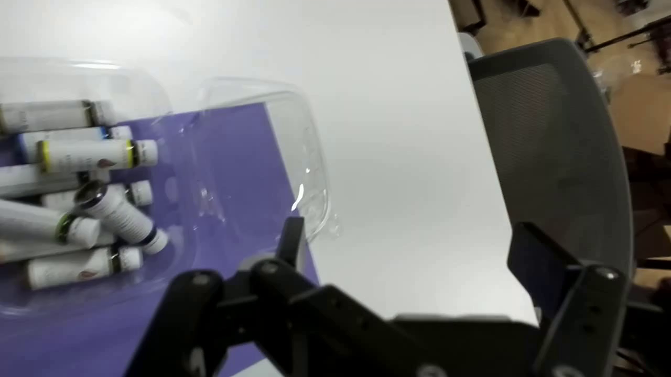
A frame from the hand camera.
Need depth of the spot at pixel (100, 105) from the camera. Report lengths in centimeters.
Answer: Looks like 31.8 centimeters.
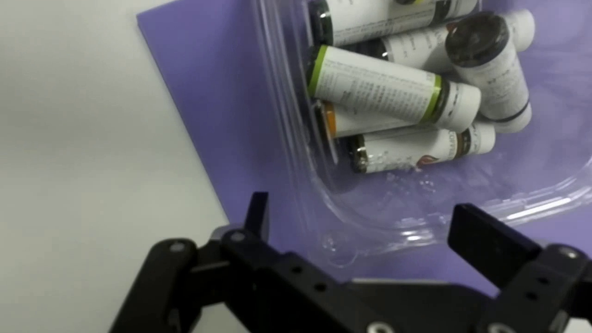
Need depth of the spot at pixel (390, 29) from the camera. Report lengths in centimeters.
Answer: Looks like 16.5 centimeters.
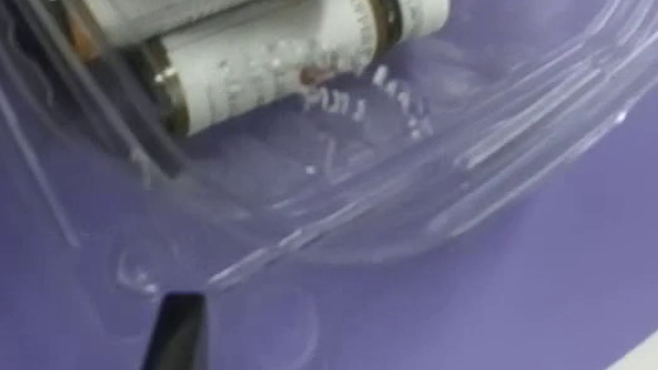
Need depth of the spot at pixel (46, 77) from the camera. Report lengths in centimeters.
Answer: Looks like 21.4 centimeters.
